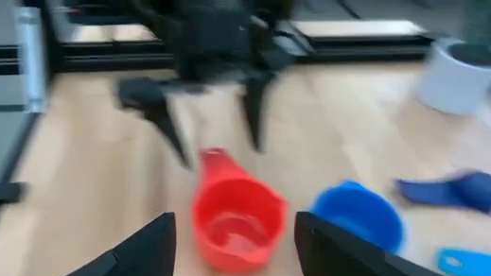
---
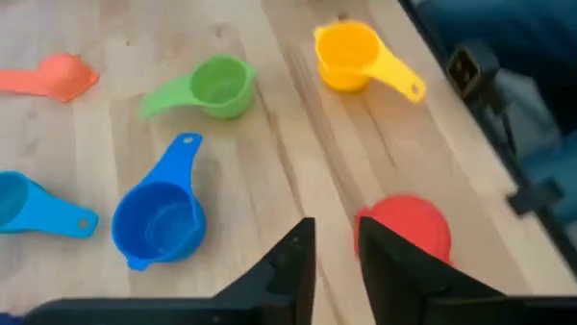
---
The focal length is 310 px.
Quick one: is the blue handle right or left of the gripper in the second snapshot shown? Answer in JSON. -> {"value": "left"}
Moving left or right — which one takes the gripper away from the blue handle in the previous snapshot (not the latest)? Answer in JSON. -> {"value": "left"}
